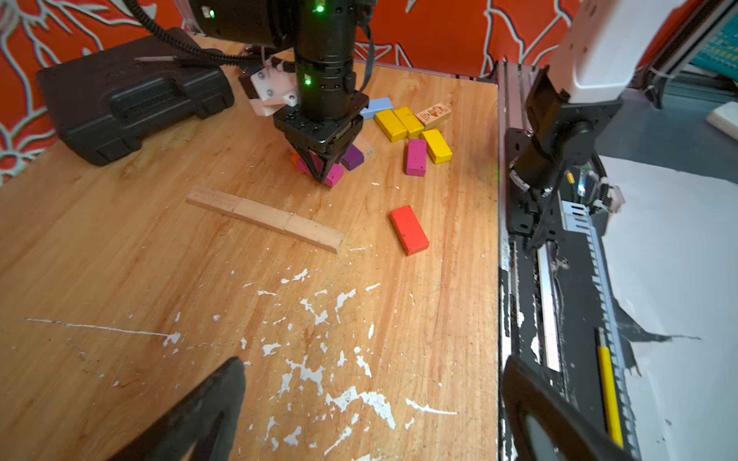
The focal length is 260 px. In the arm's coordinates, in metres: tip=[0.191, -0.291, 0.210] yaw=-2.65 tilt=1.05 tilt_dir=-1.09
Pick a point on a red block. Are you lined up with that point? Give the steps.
Red block: at (408, 229)
Spot straight below the gripper: (373, 390)
Offset right in the picture: about 0.048 m
Offset up in the picture: about 0.167 m
Picture right, in the arm's axes = (cos(yaw), sin(yaw)) = (cos(-2.65), sin(-2.65)) = (-0.882, -0.472)
Picture up, in the arm's axes = (-sin(yaw), cos(yaw)) = (0.472, -0.882)
Move = offset right * picture right + offset up * picture up = 0.048 * (-0.882, -0.472) + 0.167 * (0.472, -0.882) = (0.036, -0.170) m
New position = tip + move = (0.191, -0.291) + (0.036, -0.170) = (0.227, -0.461) m
Distance to move = sqrt(0.036^2 + (-0.170)^2) = 0.174 m
Lined up (within 0.02 m)? 0.174 >= 0.02, so no
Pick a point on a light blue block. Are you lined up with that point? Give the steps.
Light blue block: at (378, 104)
Spot straight below the gripper: (373, 390)
Offset right in the picture: about 0.011 m
Offset up in the picture: about 0.407 m
Picture right, in the arm's axes = (cos(yaw), sin(yaw)) = (cos(-2.65), sin(-2.65)) = (-0.882, -0.472)
Picture up, in the arm's axes = (-sin(yaw), cos(yaw)) = (0.472, -0.882)
Move = offset right * picture right + offset up * picture up = 0.011 * (-0.882, -0.472) + 0.407 * (0.472, -0.882) = (0.182, -0.364) m
New position = tip + move = (0.191, -0.291) + (0.182, -0.364) = (0.373, -0.655) m
Distance to move = sqrt(0.182^2 + (-0.364)^2) = 0.407 m
Lined up (within 0.02 m)? 0.407 >= 0.02, so no
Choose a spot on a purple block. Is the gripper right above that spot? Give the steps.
Purple block: at (416, 159)
Spot straight below the gripper: (373, 390)
Offset right in the picture: about 0.068 m
Offset up in the picture: about 0.284 m
Picture right, in the arm's axes = (cos(yaw), sin(yaw)) = (cos(-2.65), sin(-2.65)) = (-0.882, -0.472)
Picture up, in the arm's axes = (-sin(yaw), cos(yaw)) = (0.472, -0.882)
Move = offset right * picture right + offset up * picture up = 0.068 * (-0.882, -0.472) + 0.284 * (0.472, -0.882) = (0.074, -0.283) m
New position = tip + move = (0.191, -0.291) + (0.074, -0.283) = (0.265, -0.574) m
Distance to move = sqrt(0.074^2 + (-0.283)^2) = 0.293 m
Lined up (within 0.02 m)? 0.293 >= 0.02, so no
